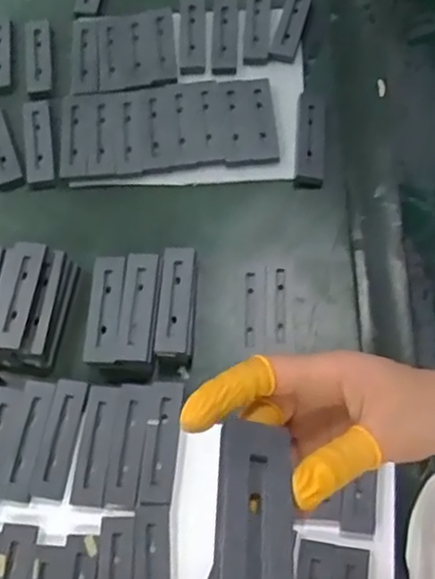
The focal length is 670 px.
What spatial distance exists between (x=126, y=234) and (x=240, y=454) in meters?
0.451

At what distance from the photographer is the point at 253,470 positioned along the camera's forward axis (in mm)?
285

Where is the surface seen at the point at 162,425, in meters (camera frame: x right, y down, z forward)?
(-0.051, 0.127, 0.626)

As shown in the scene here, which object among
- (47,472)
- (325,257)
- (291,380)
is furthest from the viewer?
(325,257)

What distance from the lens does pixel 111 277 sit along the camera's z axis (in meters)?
0.661

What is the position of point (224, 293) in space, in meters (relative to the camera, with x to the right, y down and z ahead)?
(0.008, 0.004, 0.676)

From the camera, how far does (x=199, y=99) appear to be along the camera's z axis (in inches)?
29.80

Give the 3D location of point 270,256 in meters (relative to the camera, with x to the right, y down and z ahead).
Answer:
(0.055, -0.034, 0.692)

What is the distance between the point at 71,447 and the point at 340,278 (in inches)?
12.31

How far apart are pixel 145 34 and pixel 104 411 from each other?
17.36 inches

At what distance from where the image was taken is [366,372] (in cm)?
31.8

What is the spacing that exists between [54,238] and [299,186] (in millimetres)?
265

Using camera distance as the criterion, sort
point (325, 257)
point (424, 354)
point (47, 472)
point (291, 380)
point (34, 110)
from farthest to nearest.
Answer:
point (424, 354) → point (34, 110) → point (325, 257) → point (47, 472) → point (291, 380)

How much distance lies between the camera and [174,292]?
65.1 centimetres

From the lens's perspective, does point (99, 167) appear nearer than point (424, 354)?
Yes

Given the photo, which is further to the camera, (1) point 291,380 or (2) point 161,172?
(2) point 161,172

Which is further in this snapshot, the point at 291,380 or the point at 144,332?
the point at 144,332

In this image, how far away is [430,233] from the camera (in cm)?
148.6

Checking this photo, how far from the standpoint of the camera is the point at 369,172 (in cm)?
73.7

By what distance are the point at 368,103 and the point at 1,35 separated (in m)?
0.447

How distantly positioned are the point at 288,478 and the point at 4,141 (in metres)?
0.589

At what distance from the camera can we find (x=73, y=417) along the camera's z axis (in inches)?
24.83

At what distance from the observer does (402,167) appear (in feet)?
4.961
